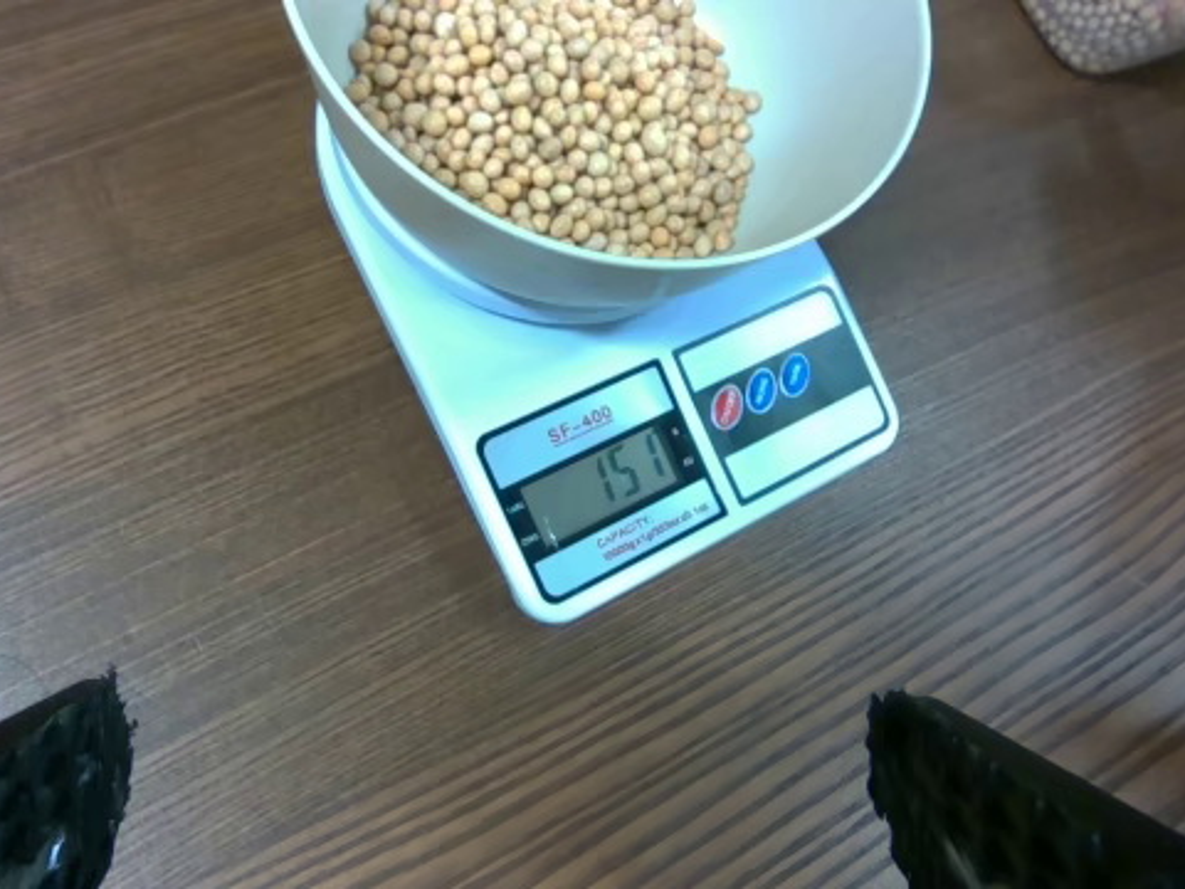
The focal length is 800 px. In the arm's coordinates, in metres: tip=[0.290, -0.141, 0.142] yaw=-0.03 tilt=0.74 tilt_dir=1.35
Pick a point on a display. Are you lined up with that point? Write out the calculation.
Display: pixel (620, 472)
Where the gripper would land if lowered vertically: (429, 689)
Offset right in the image ≈ 0.056 m
Offset up in the image ≈ 0.066 m
Image right, in the arm's axes = (cos(yaw), sin(yaw)) = (cos(-0.03), sin(-0.03)) = (1.000, -0.030)
Image up, in the arm's axes = (-sin(yaw), cos(yaw)) = (0.030, 1.000)
Move = offset right × image right + offset up × image up = 0.056 × (1.000, -0.030) + 0.066 × (0.030, 1.000) = (0.058, 0.064) m
Goal = tip + move = (0.290, -0.141) + (0.058, 0.064) = (0.348, -0.077) m
Distance to move = √(0.058² + 0.064²) = 0.086 m
Lined up (within 0.02 m)? 0.086 ≥ 0.02, so no
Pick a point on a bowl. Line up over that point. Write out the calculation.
Bowl: pixel (828, 53)
Where the gripper would land if lowered vertically: (429, 689)
Offset right in the image ≈ 0.106 m
Offset up in the image ≈ 0.183 m
Image right, in the arm's axes = (cos(yaw), sin(yaw)) = (cos(-0.03), sin(-0.03)) = (1.000, -0.030)
Image up, in the arm's axes = (-sin(yaw), cos(yaw)) = (0.030, 1.000)
Move = offset right × image right + offset up × image up = 0.106 × (1.000, -0.030) + 0.183 × (0.030, 1.000) = (0.111, 0.180) m
Goal = tip + move = (0.290, -0.141) + (0.111, 0.180) = (0.401, 0.039) m
Distance to move = √(0.111² + 0.180²) = 0.211 m
Lined up to begin with (within 0.02 m)? 0.211 ≥ 0.02, so no
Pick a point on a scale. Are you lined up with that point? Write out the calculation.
Scale: pixel (643, 428)
Where the gripper would land if lowered vertically: (429, 689)
Offset right in the image ≈ 0.064 m
Offset up in the image ≈ 0.081 m
Image right, in the arm's axes = (cos(yaw), sin(yaw)) = (cos(-0.03), sin(-0.03)) = (1.000, -0.030)
Image up, in the arm's axes = (-sin(yaw), cos(yaw)) = (0.030, 1.000)
Move = offset right × image right + offset up × image up = 0.064 × (1.000, -0.030) + 0.081 × (0.030, 1.000) = (0.066, 0.079) m
Goal = tip + move = (0.290, -0.141) + (0.066, 0.079) = (0.356, -0.062) m
Distance to move = √(0.066² + 0.079²) = 0.103 m
Lined up (within 0.02 m)? 0.103 ≥ 0.02, so no
